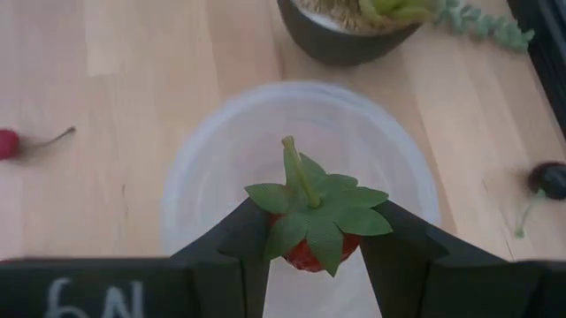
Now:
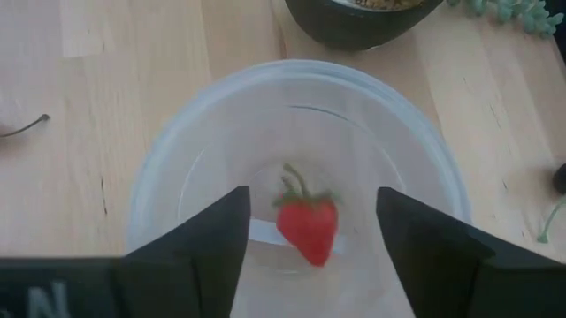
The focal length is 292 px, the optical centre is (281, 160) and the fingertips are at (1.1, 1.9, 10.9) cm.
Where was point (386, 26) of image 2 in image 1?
[373, 47]
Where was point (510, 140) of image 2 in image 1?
[489, 145]
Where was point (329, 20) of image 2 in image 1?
[323, 42]
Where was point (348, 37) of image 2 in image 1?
[340, 56]
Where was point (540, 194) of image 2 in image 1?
[516, 193]
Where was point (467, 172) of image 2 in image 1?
[450, 174]
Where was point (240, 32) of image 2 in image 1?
[244, 49]
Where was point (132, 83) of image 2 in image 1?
[148, 97]
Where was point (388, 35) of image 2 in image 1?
[375, 55]
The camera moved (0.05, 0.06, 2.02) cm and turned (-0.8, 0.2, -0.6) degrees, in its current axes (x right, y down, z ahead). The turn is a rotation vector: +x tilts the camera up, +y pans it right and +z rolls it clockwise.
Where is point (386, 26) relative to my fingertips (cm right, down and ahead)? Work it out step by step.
Same point in image 1: (373, 47)
Lens distortion: small
Corrected for the turn = (373, 47) rotated by (0.8, -0.2, 0.6) degrees = (374, 43)
Shift in y = 43 - 26 = 17 px
Pixels from centre = 43 - 160 = -117 px
Depth = (focal length * move down - pixels from centre * move ahead) / shift = (292 * 0.06 - (-117) * 2.02) / 17 = (17.52 - (-236.34)) / 17 = 253.86 / 17 = 14.9 cm
Right of the camera = (x - centre x) * depth / focal length = (386 - 281) * 14.9 / 292 = 5.4 cm
Down from the camera = (y - centre y) * depth / focal length = (26 - 160) * 14.9 / 292 = -6.8 cm
Offset = (right, down, depth) - fingertips = (5.4, -6.8, 14.9) - (1.1, 1.9, 10.9) = (4.3, -8.7, 4.0) cm
Between the fingers? no
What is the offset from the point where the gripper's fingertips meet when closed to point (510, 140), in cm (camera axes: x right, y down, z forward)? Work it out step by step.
Same point in image 1: (489, 145)
Lens distortion: small
Corrected for the turn = (489, 145) rotated by (0.8, -0.2, 0.6) degrees = (488, 143)
Shift in x = 488 - 510 = -22 px
Pixels from centre = 488 - 281 = 207 px
Depth = (focal length * move right - pixels from centre * move ahead) / shift = (292 * 0.05 - 207 * 2.02) / (-22) = (14.6 - 418.14) / (-22) = -403.54 / (-22) = 18.3 cm
Right of the camera ≈ 14.6 cm
Down from the camera ≈ -1.2 cm
Offset = (right, down, depth) - fingertips = (14.6, -1.2, 18.3) - (1.1, 1.9, 10.9) = (13.5, -3.1, 7.4) cm
Between the fingers? no
